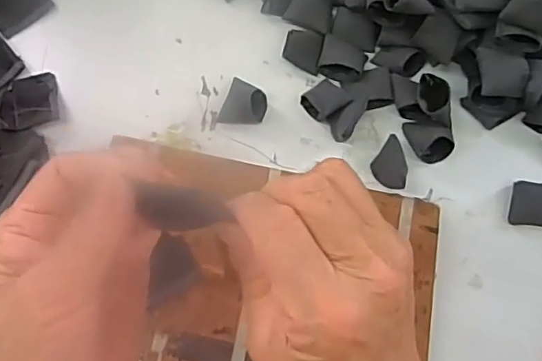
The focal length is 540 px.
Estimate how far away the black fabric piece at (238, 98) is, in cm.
47.1
